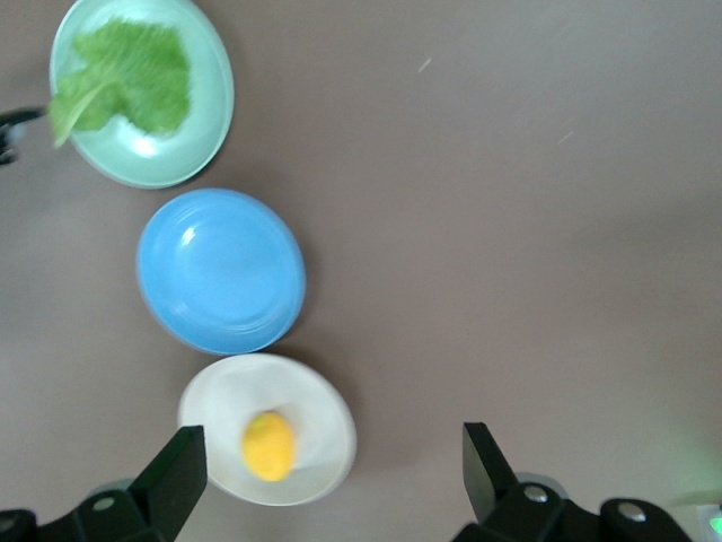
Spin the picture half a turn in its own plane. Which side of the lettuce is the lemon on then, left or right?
Left
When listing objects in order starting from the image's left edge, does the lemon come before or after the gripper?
Before
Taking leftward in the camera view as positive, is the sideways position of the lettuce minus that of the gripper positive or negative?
Positive
